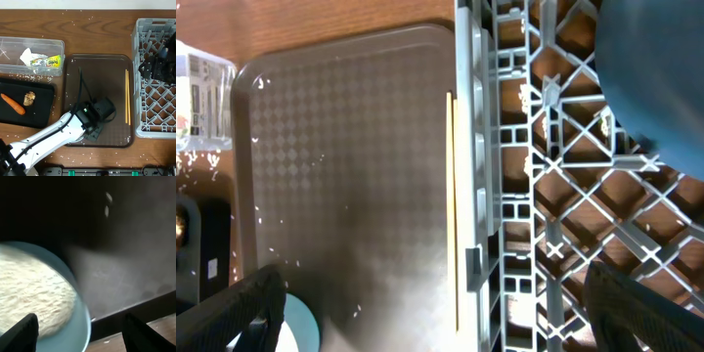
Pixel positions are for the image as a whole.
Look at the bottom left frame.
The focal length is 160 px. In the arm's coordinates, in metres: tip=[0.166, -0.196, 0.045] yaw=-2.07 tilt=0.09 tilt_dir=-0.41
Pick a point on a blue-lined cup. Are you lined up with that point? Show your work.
Blue-lined cup: pixel (20, 294)
Spot straight below the gripper: (79, 281)
Error right in the picture ≈ -0.052 m
Error up in the picture ≈ -0.010 m
Picture right, in the arm's axes = (cos(yaw), sin(yaw)) = (cos(-2.07), sin(-2.07)) = (-0.479, -0.878)
Picture up, in the arm's axes = (-sin(yaw), cos(yaw)) = (0.878, -0.479)
Move = error right * picture right + error up * picture up = -0.052 * (-0.479, -0.878) + (-0.010) * (0.878, -0.479) = (0.016, 0.050) m
Target = tip + move = (0.166, -0.196) + (0.016, 0.050) = (0.182, -0.146) m
Length of the move = sqrt(0.016^2 + 0.050^2) = 0.052 m
Lined up (within 0.02 m)? 0.052 >= 0.02, so no
